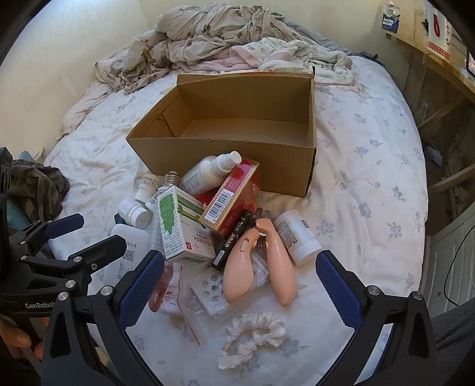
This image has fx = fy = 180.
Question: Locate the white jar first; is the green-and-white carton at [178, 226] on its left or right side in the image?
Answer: Left

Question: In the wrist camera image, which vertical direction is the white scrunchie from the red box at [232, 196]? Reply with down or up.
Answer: Down

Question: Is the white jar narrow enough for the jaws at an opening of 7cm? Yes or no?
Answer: Yes

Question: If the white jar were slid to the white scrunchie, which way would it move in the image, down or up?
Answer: Down

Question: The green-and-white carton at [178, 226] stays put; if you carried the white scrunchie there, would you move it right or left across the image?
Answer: Left

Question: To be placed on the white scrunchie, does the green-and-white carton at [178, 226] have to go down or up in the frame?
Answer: Down

